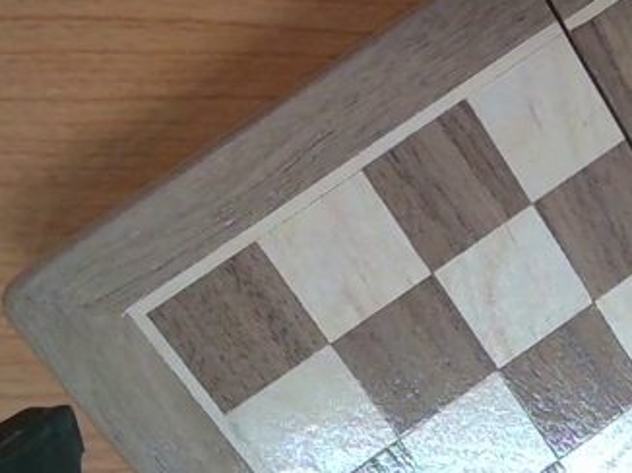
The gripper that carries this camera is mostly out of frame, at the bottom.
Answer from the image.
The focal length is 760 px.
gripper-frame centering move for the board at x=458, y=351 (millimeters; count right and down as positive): [7, 45]
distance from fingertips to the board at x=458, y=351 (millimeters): 92
